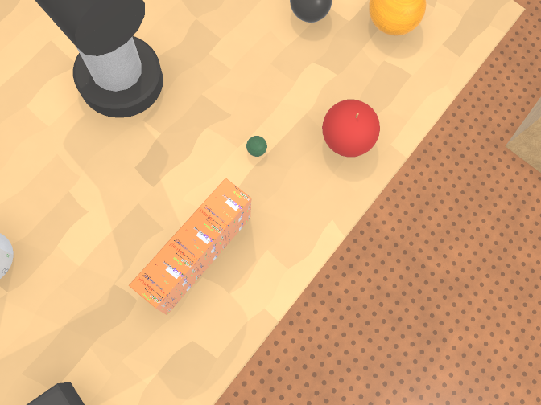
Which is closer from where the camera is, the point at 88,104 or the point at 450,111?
the point at 88,104

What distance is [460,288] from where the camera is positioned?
1627 mm

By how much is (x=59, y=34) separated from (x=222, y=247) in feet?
1.271

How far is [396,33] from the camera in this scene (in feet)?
2.565

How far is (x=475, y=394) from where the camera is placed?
154.2 cm

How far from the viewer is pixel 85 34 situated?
0.566 metres

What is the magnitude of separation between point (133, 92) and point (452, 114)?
4.369 ft

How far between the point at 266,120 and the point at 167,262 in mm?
263

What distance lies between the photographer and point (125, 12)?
58.2 cm

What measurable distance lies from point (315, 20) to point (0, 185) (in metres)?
0.482

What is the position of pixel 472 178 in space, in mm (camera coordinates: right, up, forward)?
(656, 77, 1730)

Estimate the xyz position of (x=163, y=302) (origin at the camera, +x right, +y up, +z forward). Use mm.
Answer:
(-118, -111, 613)

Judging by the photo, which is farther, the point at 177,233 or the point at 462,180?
the point at 462,180

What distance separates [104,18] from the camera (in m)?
0.567

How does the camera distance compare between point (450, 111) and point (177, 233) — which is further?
point (450, 111)

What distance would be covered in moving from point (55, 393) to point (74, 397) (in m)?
0.034

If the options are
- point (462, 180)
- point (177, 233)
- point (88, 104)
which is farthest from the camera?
point (462, 180)

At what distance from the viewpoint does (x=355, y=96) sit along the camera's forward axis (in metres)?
0.784

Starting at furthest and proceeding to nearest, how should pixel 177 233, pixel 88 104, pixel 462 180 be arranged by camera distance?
pixel 462 180
pixel 88 104
pixel 177 233

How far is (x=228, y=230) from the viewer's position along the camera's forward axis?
2.125 ft

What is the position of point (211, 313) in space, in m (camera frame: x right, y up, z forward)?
(-0.074, -0.140, 0.688)

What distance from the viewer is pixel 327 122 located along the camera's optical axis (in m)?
0.712

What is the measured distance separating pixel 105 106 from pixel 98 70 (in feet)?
0.191
